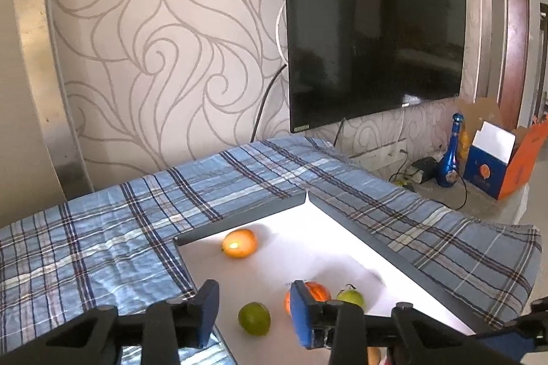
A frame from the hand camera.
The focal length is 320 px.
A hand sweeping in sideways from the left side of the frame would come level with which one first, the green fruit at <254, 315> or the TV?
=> the green fruit
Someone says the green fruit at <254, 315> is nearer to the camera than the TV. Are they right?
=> yes
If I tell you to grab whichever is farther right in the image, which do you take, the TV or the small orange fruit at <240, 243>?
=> the TV
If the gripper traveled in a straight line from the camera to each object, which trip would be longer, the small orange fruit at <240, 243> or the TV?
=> the TV
